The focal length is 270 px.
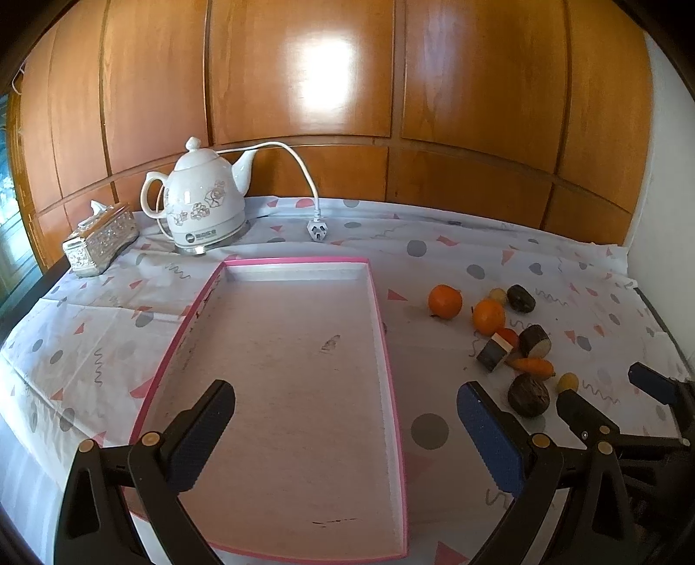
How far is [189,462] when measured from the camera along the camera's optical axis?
0.205ft

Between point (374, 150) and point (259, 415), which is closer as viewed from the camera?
point (259, 415)

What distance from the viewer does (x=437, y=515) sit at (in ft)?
0.419

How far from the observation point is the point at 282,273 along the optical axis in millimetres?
325

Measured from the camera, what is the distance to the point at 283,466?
0.156 m

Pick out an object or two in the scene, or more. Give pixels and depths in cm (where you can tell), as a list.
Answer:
- silver tissue box [100,239]
- pink-rimmed tray [372,304]: 26.2 cm
- white kettle [204,209]: 36.2 cm

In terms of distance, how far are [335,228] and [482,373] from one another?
1.122ft

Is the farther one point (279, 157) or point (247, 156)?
point (279, 157)

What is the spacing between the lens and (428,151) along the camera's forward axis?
0.443 meters

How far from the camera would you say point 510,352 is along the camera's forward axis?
22.2 centimetres

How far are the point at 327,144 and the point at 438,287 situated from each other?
36.4cm

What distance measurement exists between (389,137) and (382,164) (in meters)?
0.059

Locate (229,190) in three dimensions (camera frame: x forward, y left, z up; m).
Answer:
(0.380, 0.189, 0.184)

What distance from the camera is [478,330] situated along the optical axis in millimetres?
268

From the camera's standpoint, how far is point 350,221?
48.7cm

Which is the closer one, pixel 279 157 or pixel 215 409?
pixel 215 409

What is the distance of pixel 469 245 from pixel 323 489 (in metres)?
0.387

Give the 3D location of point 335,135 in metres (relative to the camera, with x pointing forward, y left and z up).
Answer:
(0.441, 0.018, 0.322)
